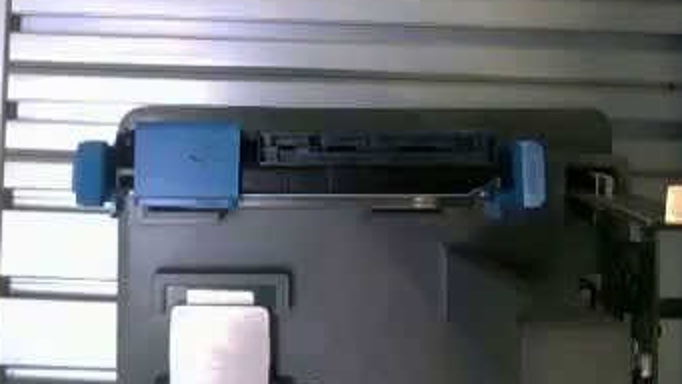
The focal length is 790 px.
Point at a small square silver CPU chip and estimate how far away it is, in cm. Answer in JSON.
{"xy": [217, 353], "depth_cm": 32.6}
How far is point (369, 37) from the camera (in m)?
0.352
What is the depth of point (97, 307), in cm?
34.9
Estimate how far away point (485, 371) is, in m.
0.335
